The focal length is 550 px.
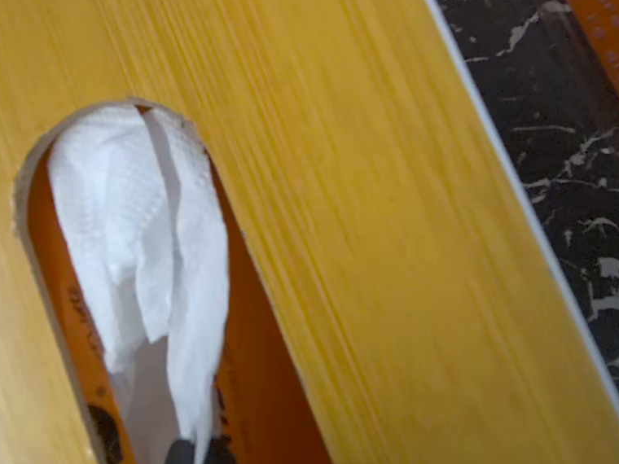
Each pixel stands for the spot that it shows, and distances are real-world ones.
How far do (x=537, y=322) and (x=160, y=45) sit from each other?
0.258 feet

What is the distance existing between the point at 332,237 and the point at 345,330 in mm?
15

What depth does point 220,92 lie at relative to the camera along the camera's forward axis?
0.10 m

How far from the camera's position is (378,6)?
0.324ft

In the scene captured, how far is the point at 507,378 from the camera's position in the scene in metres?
0.10

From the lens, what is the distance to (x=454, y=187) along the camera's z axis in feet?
0.33

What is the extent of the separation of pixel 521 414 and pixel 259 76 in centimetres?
6.9

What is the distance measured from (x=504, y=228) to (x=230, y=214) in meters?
0.05

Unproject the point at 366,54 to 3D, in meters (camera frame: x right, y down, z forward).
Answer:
(0.010, -0.030, 0.099)

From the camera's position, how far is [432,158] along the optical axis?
0.330 feet

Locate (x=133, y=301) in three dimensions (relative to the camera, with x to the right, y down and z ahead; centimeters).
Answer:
(-3.2, 1.2, 9.7)

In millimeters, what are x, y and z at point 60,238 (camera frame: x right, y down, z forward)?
(-46, 1, 96)

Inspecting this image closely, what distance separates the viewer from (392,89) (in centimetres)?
9.9

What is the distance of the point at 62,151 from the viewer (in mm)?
93

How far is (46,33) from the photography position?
9.0cm

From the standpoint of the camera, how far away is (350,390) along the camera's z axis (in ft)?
0.33

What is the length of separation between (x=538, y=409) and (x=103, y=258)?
3.05 inches

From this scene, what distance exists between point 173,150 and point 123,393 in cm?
4.2
